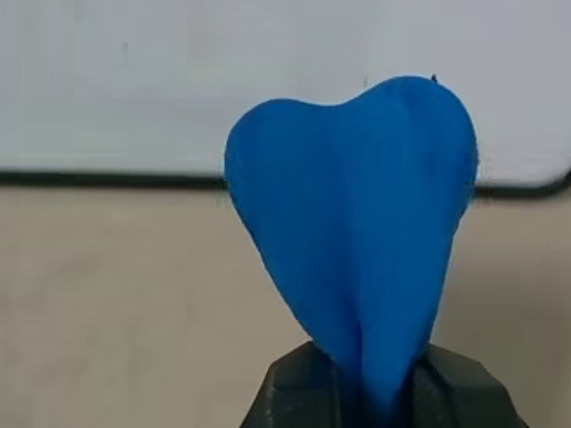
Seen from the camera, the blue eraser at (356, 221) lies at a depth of 3.7in.
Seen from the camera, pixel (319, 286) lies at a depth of 3.6in.
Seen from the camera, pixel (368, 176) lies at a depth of 3.8in.
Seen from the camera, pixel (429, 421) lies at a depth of 2.9in.
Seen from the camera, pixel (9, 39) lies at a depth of 6.2in.
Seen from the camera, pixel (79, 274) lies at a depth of 6.7in.
